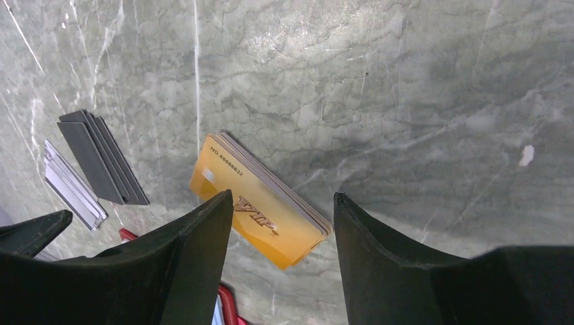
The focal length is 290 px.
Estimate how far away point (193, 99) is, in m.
0.17
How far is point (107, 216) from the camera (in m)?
0.33
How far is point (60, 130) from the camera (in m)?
0.28
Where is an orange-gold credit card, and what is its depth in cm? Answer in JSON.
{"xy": [279, 226], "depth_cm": 17.3}
